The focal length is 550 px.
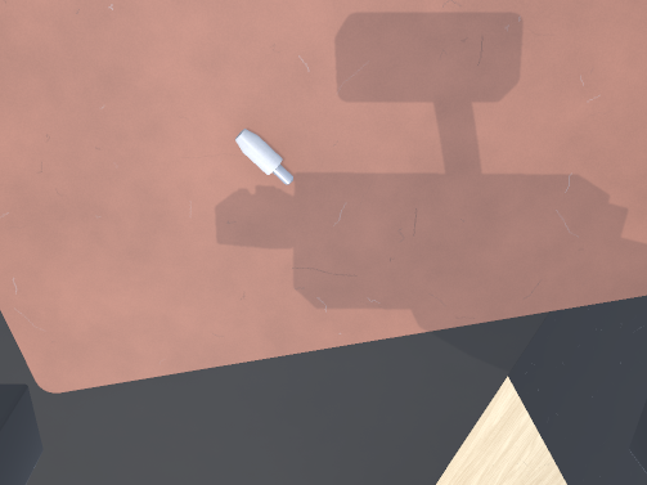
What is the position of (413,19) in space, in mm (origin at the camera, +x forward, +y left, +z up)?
(248, -40, 100)

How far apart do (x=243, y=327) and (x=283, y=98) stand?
13.2 cm

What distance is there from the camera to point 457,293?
1.020 feet

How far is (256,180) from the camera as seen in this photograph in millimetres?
277

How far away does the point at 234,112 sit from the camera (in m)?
0.26

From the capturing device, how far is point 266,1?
24.1cm

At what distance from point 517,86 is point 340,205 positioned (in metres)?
0.10

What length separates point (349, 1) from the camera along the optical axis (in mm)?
243

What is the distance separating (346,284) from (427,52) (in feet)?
0.42

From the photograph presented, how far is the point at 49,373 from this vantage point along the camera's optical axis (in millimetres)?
322

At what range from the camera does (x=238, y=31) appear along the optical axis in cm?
24.6

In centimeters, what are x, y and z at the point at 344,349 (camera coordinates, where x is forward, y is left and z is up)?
(32.6, -1.2, -6.3)

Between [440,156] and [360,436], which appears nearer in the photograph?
[440,156]

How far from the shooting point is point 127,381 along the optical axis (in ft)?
1.07

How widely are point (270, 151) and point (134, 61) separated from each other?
0.07 meters

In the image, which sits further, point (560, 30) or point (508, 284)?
point (508, 284)

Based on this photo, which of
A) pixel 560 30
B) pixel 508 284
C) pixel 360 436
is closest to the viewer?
pixel 560 30
